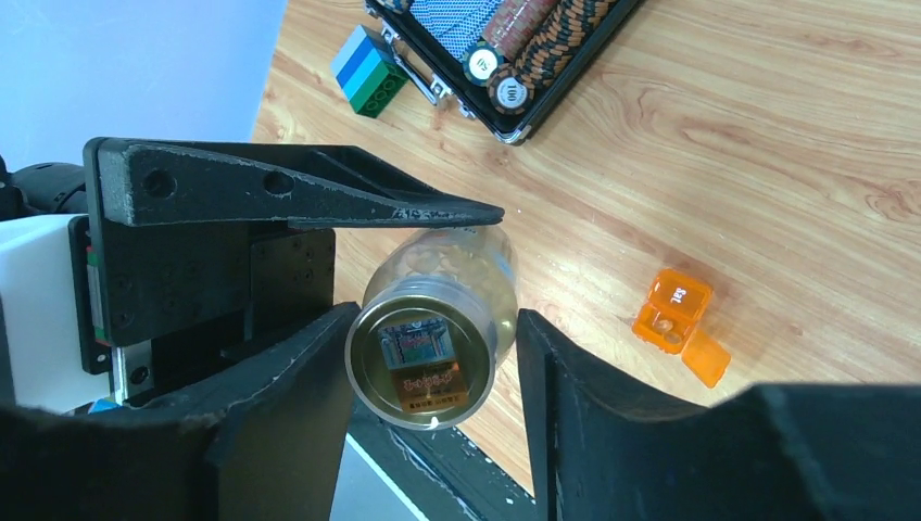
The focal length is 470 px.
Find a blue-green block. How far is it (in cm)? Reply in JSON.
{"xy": [369, 75], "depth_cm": 50.9}
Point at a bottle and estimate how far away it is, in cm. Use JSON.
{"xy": [430, 339], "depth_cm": 11.7}
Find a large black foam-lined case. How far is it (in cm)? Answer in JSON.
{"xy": [449, 84], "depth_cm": 44.1}
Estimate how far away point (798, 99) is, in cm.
32.0
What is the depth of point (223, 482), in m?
0.064
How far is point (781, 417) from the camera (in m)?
0.033
